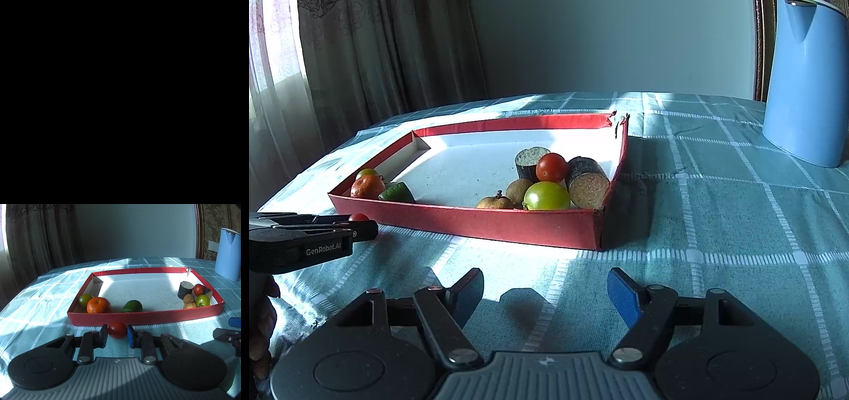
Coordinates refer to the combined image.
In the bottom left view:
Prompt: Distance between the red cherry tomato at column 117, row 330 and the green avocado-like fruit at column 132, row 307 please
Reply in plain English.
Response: It comes to 59 millimeters.

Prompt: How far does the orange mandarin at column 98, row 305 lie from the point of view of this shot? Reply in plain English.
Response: About 188 millimeters from the camera.

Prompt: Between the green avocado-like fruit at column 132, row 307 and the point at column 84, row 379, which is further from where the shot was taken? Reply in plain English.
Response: The green avocado-like fruit at column 132, row 307 is more distant.

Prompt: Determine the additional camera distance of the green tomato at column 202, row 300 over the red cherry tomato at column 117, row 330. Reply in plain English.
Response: 41 millimeters more distance.

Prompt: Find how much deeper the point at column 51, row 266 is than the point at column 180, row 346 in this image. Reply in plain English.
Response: Roughly 774 millimeters farther from the camera.

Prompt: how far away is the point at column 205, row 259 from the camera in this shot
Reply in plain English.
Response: I'd estimate 739 millimeters.

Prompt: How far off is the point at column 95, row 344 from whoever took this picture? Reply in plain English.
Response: About 95 millimeters from the camera.

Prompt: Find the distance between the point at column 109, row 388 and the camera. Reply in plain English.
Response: Its depth is about 39 millimeters.

